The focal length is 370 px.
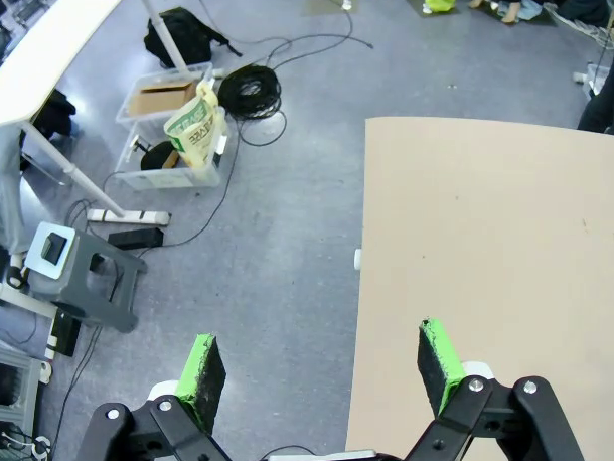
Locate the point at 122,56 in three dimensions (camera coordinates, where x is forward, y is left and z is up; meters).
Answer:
(2.484, 1.506, 1.425)

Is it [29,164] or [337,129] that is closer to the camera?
[337,129]

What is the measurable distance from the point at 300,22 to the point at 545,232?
221.5 cm

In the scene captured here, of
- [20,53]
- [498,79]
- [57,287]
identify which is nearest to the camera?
[20,53]

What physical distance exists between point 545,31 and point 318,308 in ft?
7.468

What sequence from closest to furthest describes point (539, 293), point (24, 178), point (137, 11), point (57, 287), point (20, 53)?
point (539, 293) → point (20, 53) → point (57, 287) → point (24, 178) → point (137, 11)

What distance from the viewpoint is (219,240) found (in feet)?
5.087

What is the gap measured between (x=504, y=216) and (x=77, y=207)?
89.87 inches

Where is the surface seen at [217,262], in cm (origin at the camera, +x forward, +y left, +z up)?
(150.7, 37.6, -13.3)

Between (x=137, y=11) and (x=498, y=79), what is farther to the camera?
(x=137, y=11)

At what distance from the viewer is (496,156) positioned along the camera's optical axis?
47.1 cm

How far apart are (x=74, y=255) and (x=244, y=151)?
36.28 inches

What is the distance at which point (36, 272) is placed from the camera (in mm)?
1189

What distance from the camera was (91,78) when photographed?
97.50 inches

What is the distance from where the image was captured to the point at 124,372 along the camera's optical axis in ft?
4.520

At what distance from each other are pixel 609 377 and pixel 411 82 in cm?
170.3

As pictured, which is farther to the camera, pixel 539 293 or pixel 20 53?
pixel 20 53

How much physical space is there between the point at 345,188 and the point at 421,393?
1.215 m

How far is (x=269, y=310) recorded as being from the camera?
137.7 cm

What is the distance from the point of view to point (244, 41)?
2.146 metres

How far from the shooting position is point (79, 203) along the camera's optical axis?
1969 millimetres

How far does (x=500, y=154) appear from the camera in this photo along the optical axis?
0.472 meters

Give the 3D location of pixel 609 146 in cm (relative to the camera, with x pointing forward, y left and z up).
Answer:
(44.1, -49.7, 14.2)
